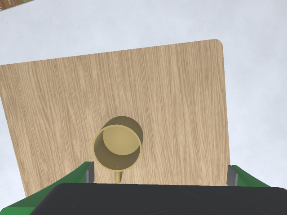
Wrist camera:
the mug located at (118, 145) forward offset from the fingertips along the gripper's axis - 334 mm
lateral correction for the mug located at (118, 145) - 70 mm to the left
